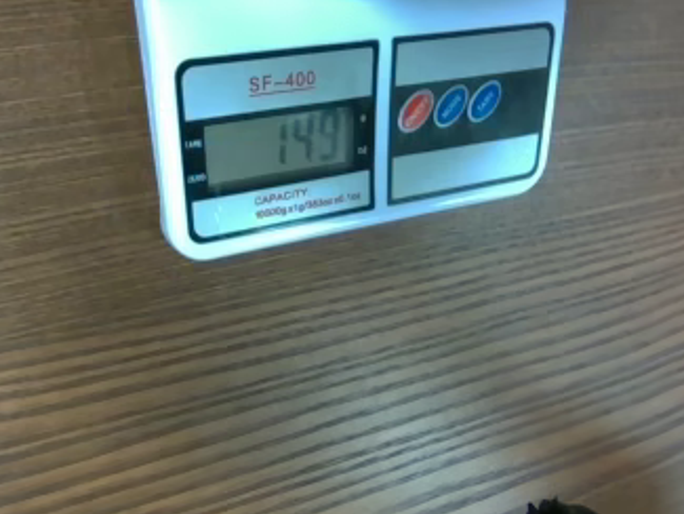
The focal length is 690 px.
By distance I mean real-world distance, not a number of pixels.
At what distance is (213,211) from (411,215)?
0.076 metres

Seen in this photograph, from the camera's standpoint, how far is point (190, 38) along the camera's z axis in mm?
190

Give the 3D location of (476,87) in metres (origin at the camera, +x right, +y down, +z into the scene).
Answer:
(0.045, -0.058, 0.248)

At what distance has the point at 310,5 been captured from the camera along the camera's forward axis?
0.675 feet

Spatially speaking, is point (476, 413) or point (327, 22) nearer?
point (327, 22)

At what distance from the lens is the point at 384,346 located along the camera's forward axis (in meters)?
0.276

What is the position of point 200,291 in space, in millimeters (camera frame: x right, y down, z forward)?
(-49, 12, 231)

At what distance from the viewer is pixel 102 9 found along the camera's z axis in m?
0.196

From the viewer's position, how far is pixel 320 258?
0.828 feet

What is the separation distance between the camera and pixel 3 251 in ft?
0.637

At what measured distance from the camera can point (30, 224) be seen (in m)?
0.197

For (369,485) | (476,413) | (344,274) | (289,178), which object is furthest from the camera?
(476,413)

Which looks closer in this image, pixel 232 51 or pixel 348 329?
pixel 232 51

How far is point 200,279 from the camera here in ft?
0.754

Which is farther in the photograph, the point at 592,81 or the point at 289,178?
the point at 592,81

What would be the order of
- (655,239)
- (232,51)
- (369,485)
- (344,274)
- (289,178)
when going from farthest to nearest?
1. (655,239)
2. (369,485)
3. (344,274)
4. (289,178)
5. (232,51)

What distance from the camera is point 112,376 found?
220 mm

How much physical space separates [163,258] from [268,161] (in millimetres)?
47

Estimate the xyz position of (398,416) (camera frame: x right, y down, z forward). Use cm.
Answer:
(2.2, 6.6, 28.8)

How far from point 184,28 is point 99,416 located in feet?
0.419

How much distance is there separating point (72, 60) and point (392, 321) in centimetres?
15.2

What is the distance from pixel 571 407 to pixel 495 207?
0.373ft

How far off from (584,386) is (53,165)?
26.1 centimetres
